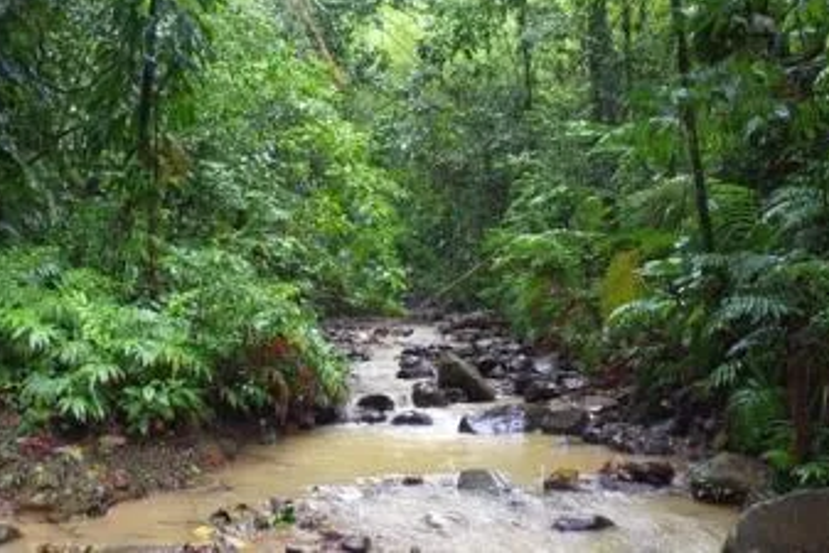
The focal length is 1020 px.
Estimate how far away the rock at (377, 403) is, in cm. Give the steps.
Opposite edges: (357, 400), (395, 405)
True size ≈ 28.7 cm
Size in pixels = √((395 − 357)² + (405 − 400)²) = 38 px
Depth = focal length × true size ÷ size in pixels = 1020 × 28.7 ÷ 38 = 770.4 cm
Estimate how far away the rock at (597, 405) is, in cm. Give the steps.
Opposite edges: (581, 406), (617, 399)
True size ≈ 27.7 cm
Size in pixels = √((617 − 581)² + (406 − 399)²) = 37 px
Depth = focal length × true size ÷ size in pixels = 1020 × 27.7 ÷ 37 = 763.6 cm
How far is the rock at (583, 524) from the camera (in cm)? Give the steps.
Opposite edges: (551, 524), (614, 522)
True size ≈ 29.4 cm
Size in pixels = √((614 − 551)² + (524 − 522)²) = 63 px
Depth = focal length × true size ÷ size in pixels = 1020 × 29.4 ÷ 63 = 476.0 cm
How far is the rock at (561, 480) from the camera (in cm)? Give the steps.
Opposite edges: (542, 481), (580, 481)
True size ≈ 20.3 cm
Size in pixels = 580 − 542 = 38 px
Depth = focal length × true size ÷ size in pixels = 1020 × 20.3 ÷ 38 = 544.9 cm
